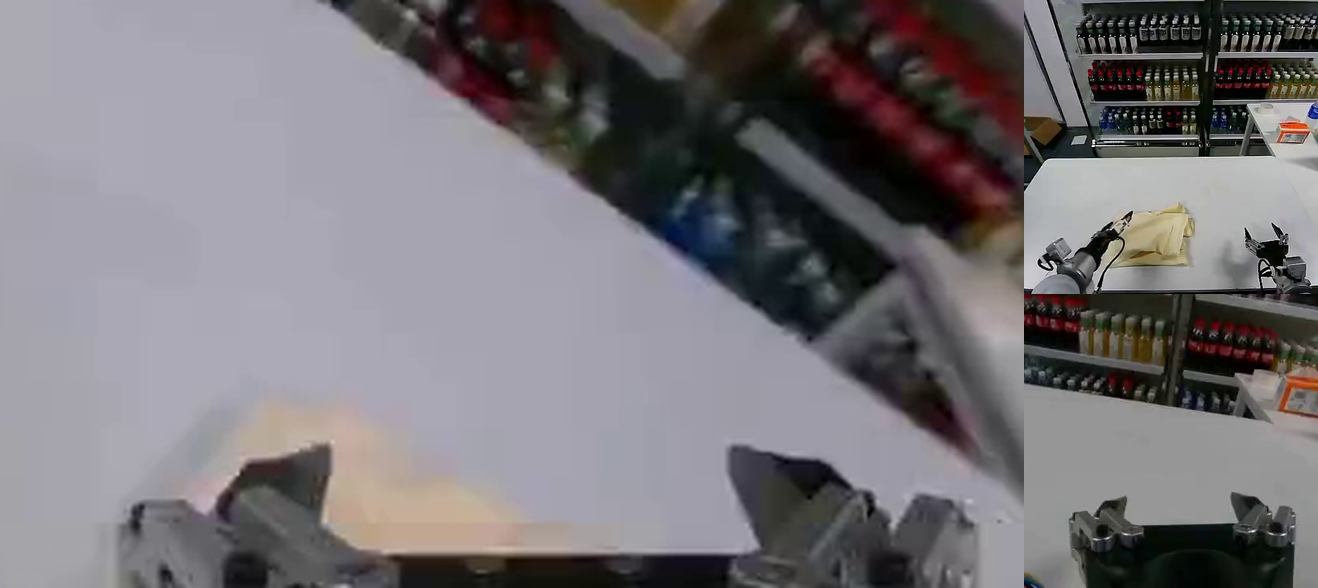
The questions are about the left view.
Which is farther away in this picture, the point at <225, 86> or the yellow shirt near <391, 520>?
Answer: The point at <225, 86>
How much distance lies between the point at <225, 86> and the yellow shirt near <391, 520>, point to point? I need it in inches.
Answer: About 8.8 inches
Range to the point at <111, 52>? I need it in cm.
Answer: About 40.1 centimeters
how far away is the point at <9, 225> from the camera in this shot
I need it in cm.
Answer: About 30.5 centimeters
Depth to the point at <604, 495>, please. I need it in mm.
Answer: About 423 millimeters
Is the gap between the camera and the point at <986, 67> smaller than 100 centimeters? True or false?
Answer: False
